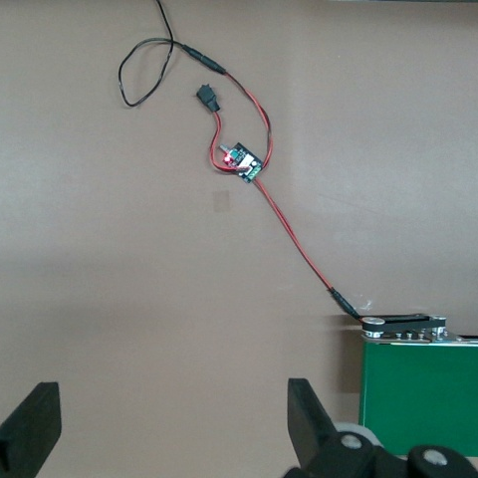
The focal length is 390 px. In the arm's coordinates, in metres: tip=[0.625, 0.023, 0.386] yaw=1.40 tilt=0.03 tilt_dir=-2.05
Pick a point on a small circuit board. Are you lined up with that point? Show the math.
Small circuit board: at (240, 158)
Spot straight below the gripper: (200, 264)
Error right in the image ≈ 0.059 m
Error up in the image ≈ 0.148 m
Image right, in the arm's axes = (cos(yaw), sin(yaw)) = (cos(1.40), sin(1.40)) = (0.170, 0.985)
Image up, in the arm's axes = (-sin(yaw), cos(yaw)) = (-0.985, 0.170)
Move = error right × image right + error up × image up = 0.059 × (0.170, 0.985) + 0.148 × (-0.985, 0.170) = (-0.136, 0.083) m
New position = tip + move = (0.625, 0.023) + (-0.136, 0.083) = (0.489, 0.106) m
Distance to move = √((-0.136)² + 0.083²) = 0.159 m
Lined up (within 0.02 m)? 0.159 ≥ 0.02, so no
